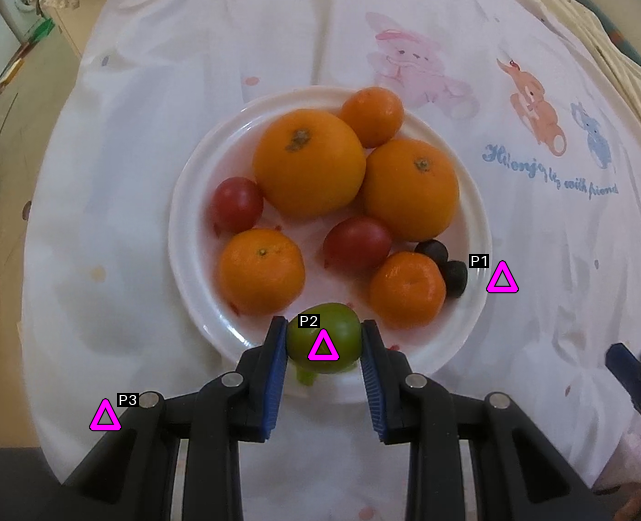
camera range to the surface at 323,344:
10.7 cm.
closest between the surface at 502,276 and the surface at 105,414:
The surface at 105,414.
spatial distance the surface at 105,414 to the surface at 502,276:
28.7 cm.
